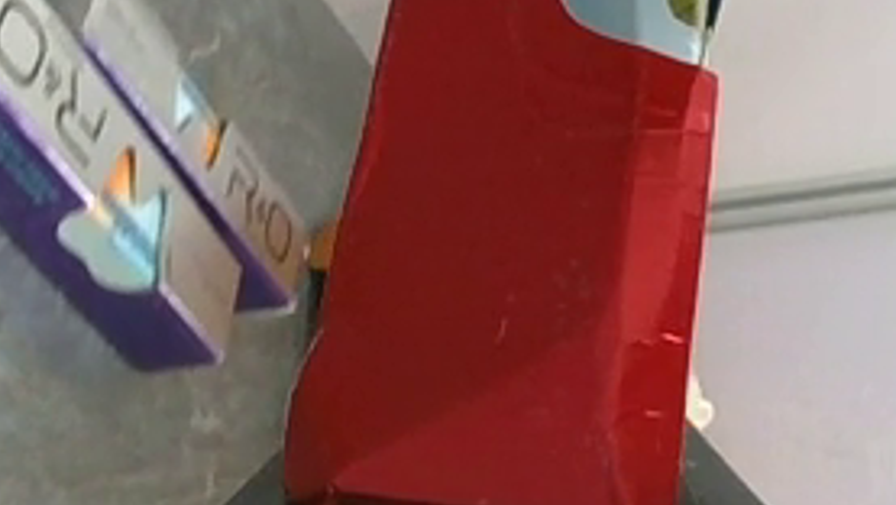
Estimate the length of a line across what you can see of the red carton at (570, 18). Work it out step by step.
Actual size ≈ 3.4 cm
Edge pixels: (394, 1), (706, 32)
Size in the image = √((706 - 394)² + (32 - 1)²) = 314 px
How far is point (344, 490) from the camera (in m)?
0.11
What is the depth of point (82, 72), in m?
0.44
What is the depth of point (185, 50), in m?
0.61
